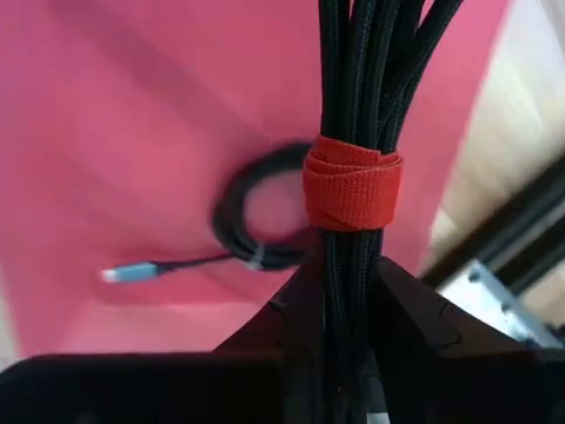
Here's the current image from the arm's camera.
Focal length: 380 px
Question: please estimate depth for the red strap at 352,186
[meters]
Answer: Looks like 0.080 meters.

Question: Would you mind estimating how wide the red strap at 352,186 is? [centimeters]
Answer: Looks like 2.1 centimeters.

